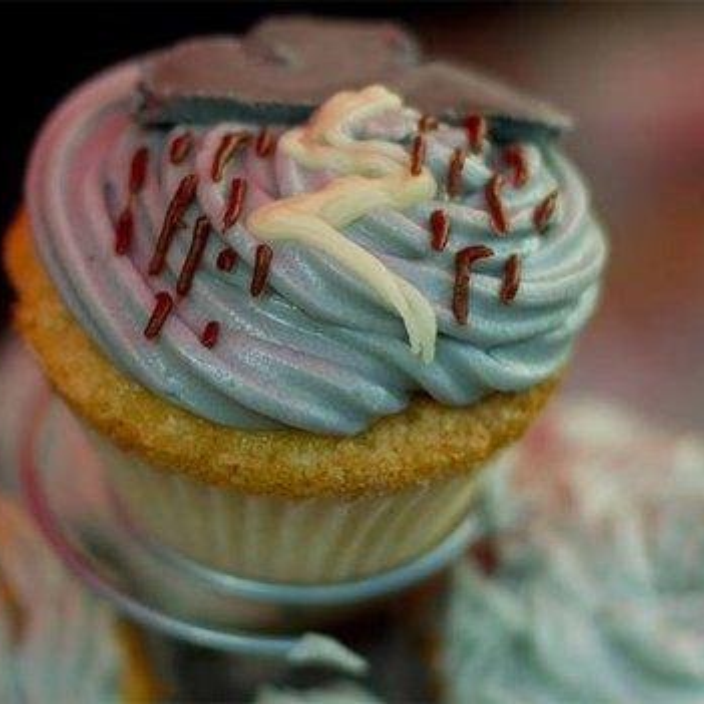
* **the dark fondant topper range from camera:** 245 mm.
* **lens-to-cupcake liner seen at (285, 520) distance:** 239 mm.
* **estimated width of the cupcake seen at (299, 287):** 71 mm.
